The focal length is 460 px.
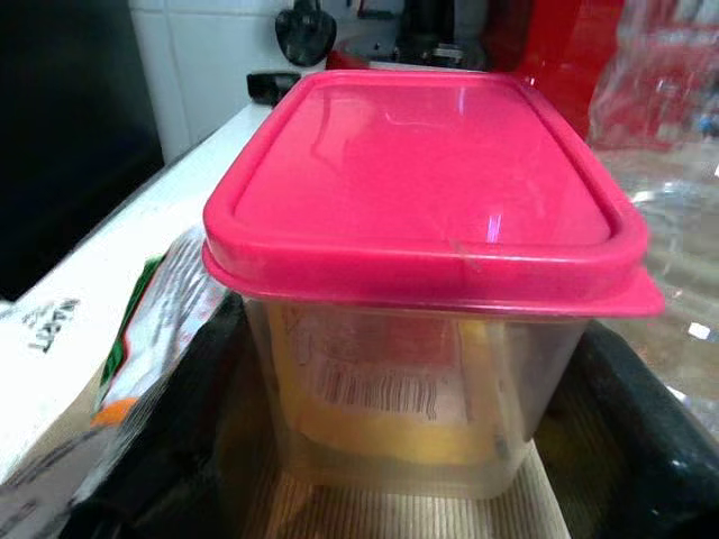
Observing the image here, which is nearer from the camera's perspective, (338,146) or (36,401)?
(338,146)

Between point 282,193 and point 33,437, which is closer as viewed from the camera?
point 282,193

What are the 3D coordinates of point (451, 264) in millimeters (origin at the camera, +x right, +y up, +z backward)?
(10, 1, -53)

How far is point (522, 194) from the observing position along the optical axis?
2.67 inches

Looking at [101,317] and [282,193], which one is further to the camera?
[101,317]

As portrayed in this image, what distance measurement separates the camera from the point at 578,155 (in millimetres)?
76

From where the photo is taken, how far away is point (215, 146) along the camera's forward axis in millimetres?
301

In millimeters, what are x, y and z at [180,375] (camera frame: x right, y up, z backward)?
(-26, -15, -65)

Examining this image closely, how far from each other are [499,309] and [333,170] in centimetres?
3.6

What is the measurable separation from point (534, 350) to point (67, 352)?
0.429 feet

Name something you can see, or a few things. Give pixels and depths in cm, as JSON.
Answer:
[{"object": "pink-lidded tub", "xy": [421, 282], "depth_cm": 5.4}]

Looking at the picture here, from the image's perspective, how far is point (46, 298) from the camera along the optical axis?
0.158m

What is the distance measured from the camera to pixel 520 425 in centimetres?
7.8

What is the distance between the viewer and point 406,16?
1.355 feet

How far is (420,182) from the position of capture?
2.83 inches

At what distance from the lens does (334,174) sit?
0.074 m

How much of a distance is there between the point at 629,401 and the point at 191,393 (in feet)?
0.192
